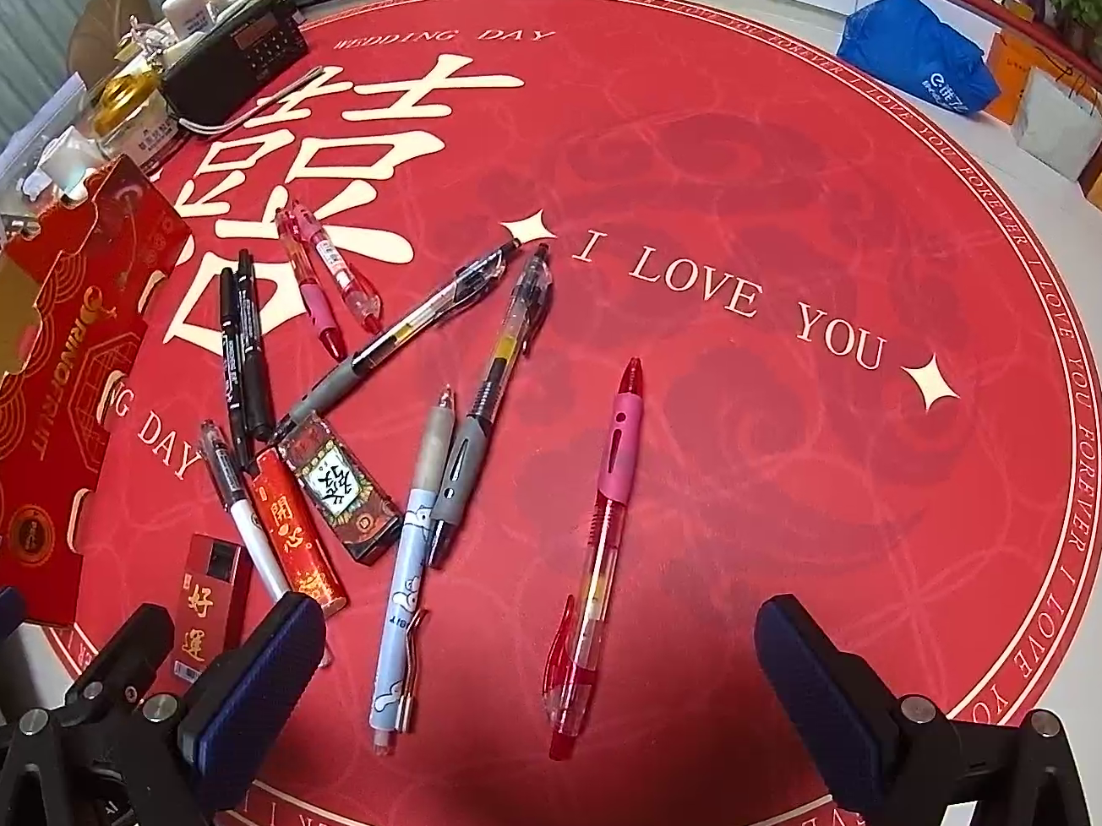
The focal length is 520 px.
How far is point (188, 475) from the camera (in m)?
0.219
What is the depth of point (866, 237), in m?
0.200
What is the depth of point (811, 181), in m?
0.218
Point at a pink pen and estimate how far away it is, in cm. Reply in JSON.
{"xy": [572, 665], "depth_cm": 15.3}
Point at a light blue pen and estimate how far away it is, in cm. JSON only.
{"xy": [394, 687], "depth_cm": 16.1}
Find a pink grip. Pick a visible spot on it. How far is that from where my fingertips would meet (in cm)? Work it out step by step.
Where the fingertips would meet: at (542, 590), depth ≈ 12.9 cm
Pink grip: at (624, 436), depth ≈ 17.6 cm
Forward = object depth − fingertip depth = 17.6 − 12.9 = 4.7 cm
Right of the fingertips ≈ 2.8 cm
Down from the fingertips ≈ -4.0 cm
Distance = √(forward² + right² + down²) = √(4.7² + 2.8² + (-4.0)²) = 6.8 cm
